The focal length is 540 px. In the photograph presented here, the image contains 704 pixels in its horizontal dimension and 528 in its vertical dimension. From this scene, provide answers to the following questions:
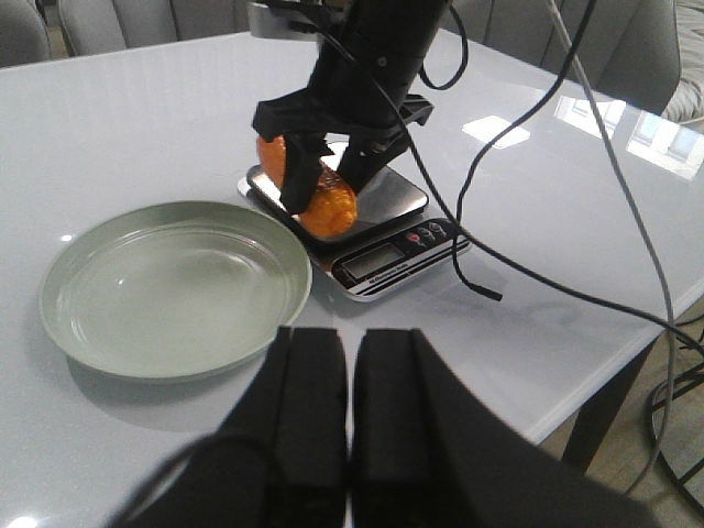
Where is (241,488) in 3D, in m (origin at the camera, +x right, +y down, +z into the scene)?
(-0.013, 0.030, 0.065)

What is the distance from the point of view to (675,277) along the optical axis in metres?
0.515

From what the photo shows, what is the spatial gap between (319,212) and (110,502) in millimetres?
229

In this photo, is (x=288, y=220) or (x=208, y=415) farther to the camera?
(x=288, y=220)

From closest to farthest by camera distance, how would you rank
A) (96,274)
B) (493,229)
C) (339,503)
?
1. (339,503)
2. (96,274)
3. (493,229)

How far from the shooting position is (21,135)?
62.4cm

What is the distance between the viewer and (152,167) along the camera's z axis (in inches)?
23.33

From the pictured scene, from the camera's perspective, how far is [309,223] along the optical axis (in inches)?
16.85

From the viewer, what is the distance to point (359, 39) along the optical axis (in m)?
0.335

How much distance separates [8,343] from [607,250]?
0.526 metres

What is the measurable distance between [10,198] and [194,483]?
1.846 feet

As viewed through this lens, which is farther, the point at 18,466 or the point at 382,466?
the point at 18,466

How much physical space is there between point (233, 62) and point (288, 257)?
511mm

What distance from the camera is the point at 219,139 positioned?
65.5 cm

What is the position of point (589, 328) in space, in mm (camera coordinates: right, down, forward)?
(197, 74, 453)

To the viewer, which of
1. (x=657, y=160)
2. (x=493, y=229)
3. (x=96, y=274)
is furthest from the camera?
(x=657, y=160)

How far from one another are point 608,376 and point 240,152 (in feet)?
1.456

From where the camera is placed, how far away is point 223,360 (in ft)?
1.253

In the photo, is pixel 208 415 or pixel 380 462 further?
pixel 208 415

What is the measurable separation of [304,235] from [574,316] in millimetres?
240

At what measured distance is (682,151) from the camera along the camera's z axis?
728mm

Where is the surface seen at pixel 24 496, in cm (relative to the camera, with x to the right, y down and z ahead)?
(-18.6, 14.6, 30.8)

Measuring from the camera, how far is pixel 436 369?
0.093 meters
